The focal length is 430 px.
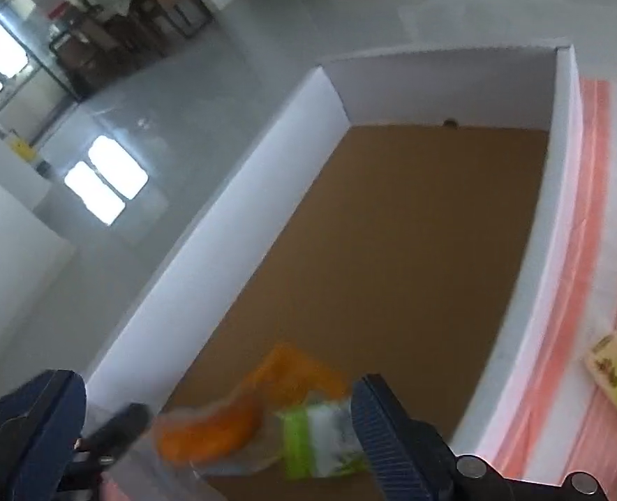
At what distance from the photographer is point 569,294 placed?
0.288 m

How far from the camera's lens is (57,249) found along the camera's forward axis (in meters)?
1.934

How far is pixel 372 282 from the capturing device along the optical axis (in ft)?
1.198

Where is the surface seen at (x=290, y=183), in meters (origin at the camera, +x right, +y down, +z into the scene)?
(-0.018, -0.073, 0.459)

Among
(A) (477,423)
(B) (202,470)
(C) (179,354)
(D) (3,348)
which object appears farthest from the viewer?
(D) (3,348)

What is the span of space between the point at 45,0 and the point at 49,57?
2.232ft

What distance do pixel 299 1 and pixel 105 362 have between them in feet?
9.685

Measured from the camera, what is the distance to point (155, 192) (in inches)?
74.37

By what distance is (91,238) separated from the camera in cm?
198.7

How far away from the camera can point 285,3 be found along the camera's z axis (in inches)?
107.66

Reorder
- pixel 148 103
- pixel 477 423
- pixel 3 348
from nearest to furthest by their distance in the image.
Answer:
1. pixel 477 423
2. pixel 3 348
3. pixel 148 103

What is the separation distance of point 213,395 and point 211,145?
1696mm

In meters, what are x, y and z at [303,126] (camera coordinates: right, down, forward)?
(-0.003, -0.138, 0.463)

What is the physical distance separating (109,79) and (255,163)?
403.9cm

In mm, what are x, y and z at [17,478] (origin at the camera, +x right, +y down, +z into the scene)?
(-52, 43, 56)

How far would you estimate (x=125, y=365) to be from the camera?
346mm

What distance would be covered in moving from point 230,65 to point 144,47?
166.9cm

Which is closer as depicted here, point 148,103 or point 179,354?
point 179,354

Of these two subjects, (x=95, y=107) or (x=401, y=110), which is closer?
(x=401, y=110)

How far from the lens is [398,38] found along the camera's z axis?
1.703 metres

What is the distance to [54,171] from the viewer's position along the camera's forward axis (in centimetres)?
279.2

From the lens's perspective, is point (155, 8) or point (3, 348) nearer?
point (3, 348)

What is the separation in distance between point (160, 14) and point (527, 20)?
3.207 m
